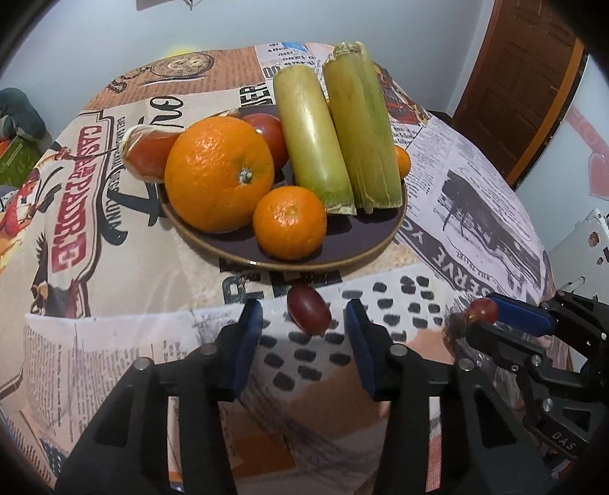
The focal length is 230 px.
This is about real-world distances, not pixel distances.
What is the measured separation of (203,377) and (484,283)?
0.209 m

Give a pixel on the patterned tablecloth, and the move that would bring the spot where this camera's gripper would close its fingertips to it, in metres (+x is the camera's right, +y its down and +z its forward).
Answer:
[475,213], offset (0.176, -0.068, 0.064)

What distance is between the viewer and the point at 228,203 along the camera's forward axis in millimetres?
105

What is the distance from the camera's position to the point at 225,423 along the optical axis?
87mm

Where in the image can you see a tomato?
[268, 133]

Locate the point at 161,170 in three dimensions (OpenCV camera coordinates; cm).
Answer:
(-7.9, -4.1, 10.6)

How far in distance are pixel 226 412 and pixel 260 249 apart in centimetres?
8.8

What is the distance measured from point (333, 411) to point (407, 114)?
13.98 inches

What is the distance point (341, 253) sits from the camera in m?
0.129

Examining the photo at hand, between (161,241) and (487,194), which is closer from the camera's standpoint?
(161,241)

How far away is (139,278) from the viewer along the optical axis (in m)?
0.118

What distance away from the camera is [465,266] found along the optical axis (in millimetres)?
164

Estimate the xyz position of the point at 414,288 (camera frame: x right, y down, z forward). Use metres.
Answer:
(0.074, 0.029, 0.144)

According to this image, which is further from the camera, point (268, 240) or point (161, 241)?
point (161, 241)

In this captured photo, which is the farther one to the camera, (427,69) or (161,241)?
(427,69)

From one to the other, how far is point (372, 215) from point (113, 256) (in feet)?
0.605

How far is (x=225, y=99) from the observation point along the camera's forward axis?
10.68 inches

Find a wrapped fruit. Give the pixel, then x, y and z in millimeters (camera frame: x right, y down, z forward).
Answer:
[146,154], at (-80, -46, 92)

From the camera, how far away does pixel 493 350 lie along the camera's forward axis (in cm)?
8.6

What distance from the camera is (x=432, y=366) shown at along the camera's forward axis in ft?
0.226
